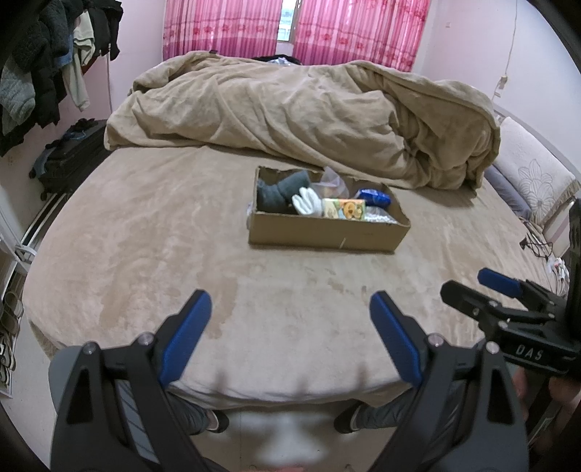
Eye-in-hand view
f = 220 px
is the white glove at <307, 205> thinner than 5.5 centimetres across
yes
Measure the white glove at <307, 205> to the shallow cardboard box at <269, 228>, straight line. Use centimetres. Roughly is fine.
approximately 6 centimetres
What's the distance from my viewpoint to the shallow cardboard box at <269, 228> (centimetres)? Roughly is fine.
approximately 31 centimetres
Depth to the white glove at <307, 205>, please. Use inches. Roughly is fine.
approximately 12 inches
